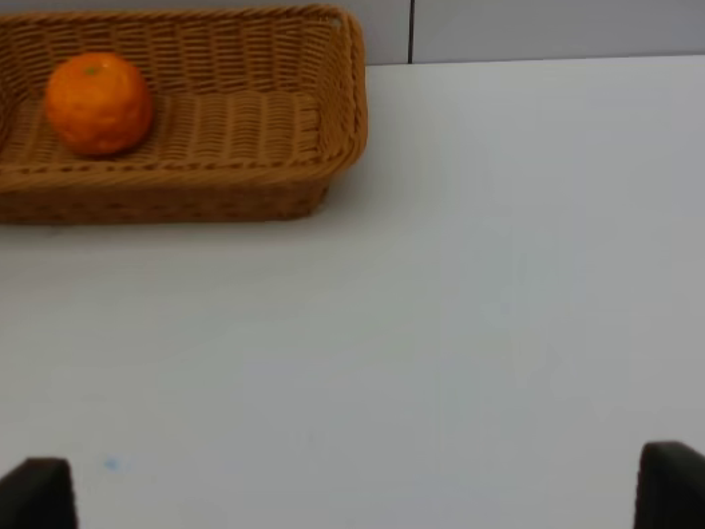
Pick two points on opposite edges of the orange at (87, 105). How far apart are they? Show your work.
Real size ≈ 7.5 cm
Endpoints: (43, 105), (153, 105)
Apparent size = 153 - 43 = 110 px
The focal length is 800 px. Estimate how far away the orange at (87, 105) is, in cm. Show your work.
Distance from the camera = focal length * real size / apparent size = 800 * 7.5 / 110 = 54.5 cm
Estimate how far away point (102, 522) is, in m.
0.408
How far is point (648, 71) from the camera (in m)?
0.661
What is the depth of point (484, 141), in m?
0.607
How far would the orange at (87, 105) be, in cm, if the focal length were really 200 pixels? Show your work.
Distance from the camera = focal length * real size / apparent size = 200 * 7.5 / 110 = 13.6 cm
